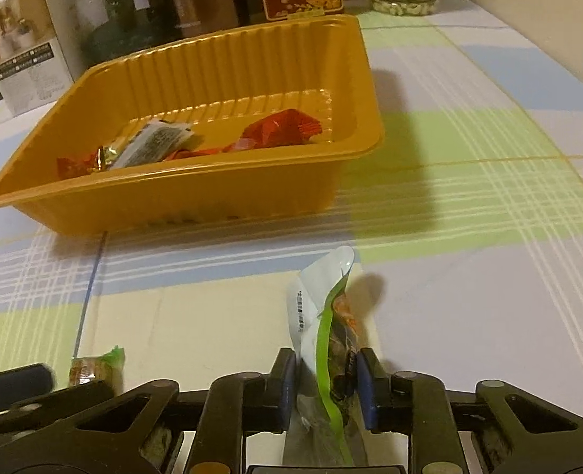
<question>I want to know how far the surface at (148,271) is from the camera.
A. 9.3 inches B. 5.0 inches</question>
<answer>A. 9.3 inches</answer>
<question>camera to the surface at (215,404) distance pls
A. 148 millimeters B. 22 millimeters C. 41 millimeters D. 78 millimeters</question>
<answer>D. 78 millimeters</answer>
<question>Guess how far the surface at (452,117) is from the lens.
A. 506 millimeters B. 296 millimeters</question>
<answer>B. 296 millimeters</answer>
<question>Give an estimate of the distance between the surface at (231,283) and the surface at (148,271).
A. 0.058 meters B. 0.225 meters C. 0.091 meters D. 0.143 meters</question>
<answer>A. 0.058 meters</answer>
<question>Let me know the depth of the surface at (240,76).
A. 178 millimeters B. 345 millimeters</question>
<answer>B. 345 millimeters</answer>
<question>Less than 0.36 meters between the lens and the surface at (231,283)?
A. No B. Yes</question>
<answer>B. Yes</answer>
